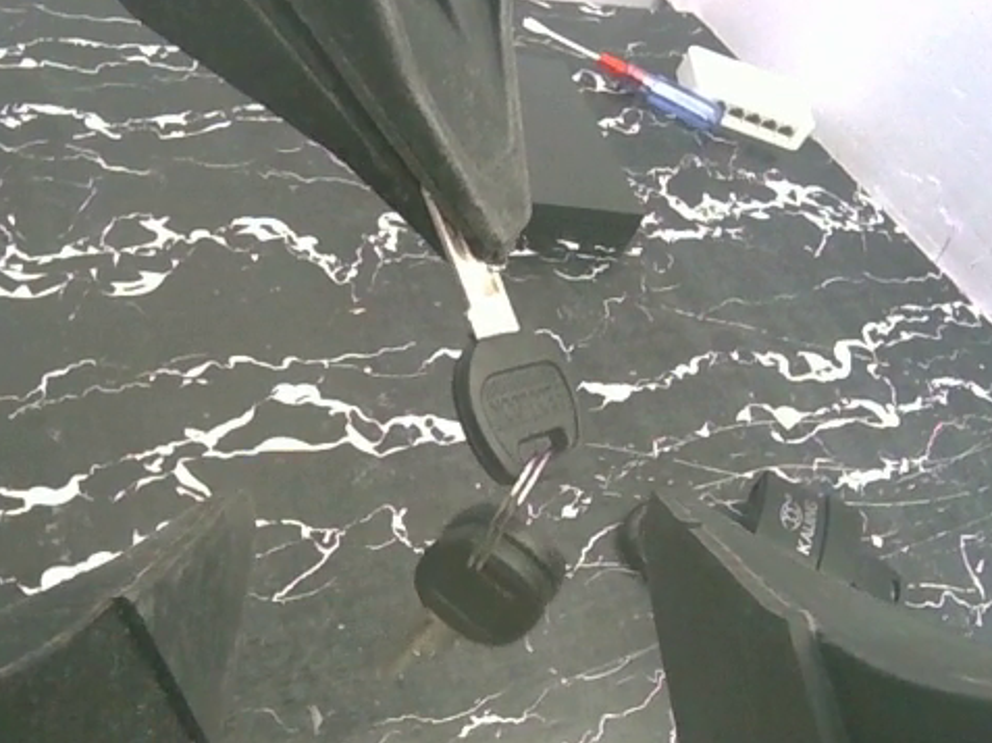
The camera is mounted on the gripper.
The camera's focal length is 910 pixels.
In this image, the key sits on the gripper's right.
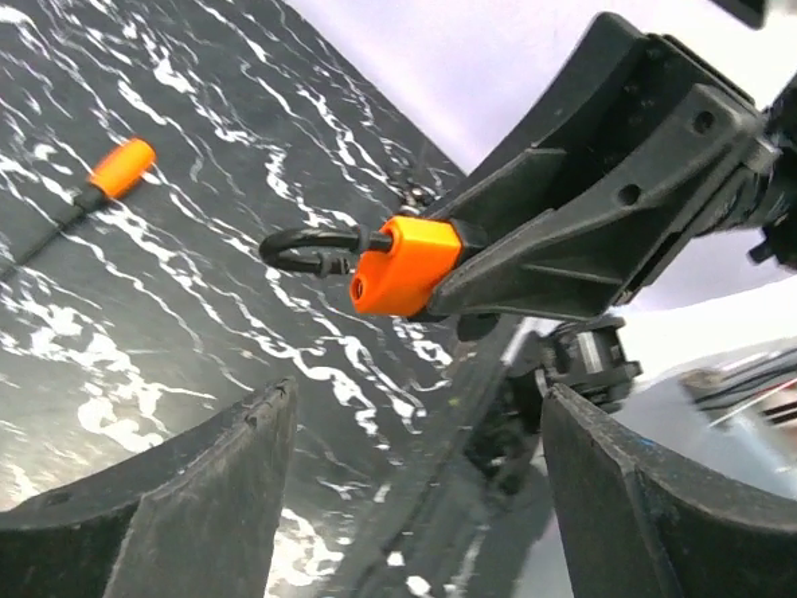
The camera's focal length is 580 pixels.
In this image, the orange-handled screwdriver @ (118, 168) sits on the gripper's left.
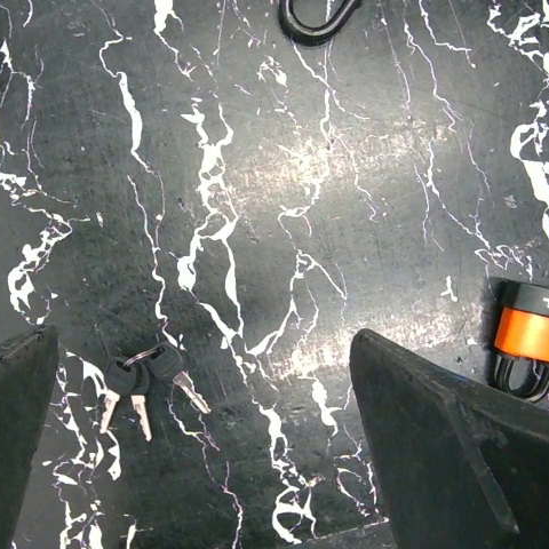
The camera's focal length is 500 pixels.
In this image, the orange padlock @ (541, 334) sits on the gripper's right.
